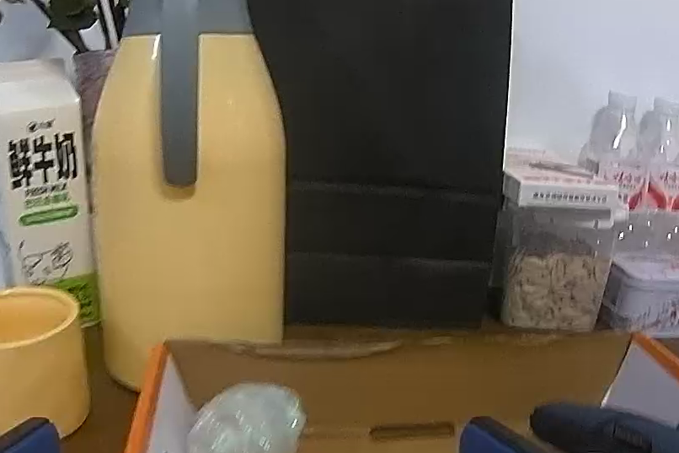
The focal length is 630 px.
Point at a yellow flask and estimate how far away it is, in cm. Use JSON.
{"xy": [194, 227], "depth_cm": 39.7}
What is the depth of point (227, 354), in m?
0.375
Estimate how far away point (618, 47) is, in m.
0.568
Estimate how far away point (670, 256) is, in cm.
57.4
